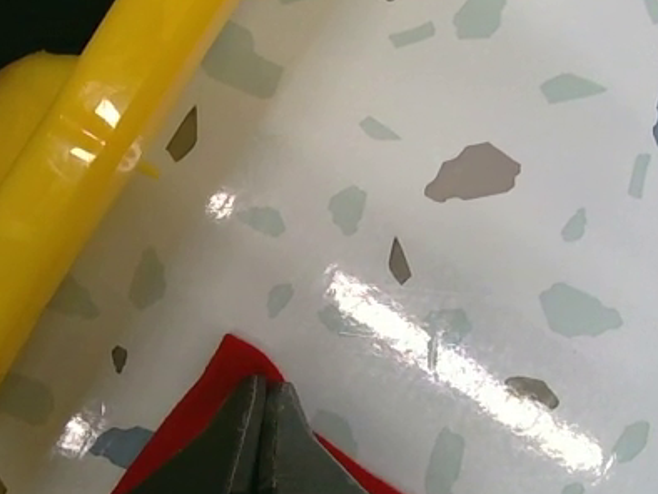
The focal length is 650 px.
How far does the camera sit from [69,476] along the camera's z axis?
0.147 metres

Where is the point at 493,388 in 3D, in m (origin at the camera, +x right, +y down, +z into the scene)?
(0.039, 0.034, 0.156)

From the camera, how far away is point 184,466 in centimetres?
9.1

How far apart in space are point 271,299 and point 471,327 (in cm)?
4.8

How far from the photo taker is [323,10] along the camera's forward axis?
15.3cm

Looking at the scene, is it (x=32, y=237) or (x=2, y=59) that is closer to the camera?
(x=32, y=237)

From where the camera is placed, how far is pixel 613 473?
158mm

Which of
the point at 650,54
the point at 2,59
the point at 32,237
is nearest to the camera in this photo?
the point at 32,237

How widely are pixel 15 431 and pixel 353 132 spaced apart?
10.5cm

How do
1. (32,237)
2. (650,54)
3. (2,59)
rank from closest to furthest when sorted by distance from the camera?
(32,237)
(2,59)
(650,54)

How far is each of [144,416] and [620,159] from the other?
12.8 cm

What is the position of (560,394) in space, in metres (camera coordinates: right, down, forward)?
(0.056, 0.036, 0.157)

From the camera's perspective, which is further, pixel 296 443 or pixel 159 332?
pixel 159 332

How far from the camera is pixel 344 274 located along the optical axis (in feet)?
0.502

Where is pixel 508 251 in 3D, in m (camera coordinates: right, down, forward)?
(0.042, 0.001, 0.156)

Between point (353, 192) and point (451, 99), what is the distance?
3.2 centimetres

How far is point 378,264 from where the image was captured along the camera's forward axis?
15.4cm

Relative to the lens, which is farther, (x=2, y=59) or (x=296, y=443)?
(x=2, y=59)

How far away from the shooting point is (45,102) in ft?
0.473

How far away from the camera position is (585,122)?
158 mm

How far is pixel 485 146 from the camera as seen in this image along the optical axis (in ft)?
0.511

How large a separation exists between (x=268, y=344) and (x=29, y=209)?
0.076 meters

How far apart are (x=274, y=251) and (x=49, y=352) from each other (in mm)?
58
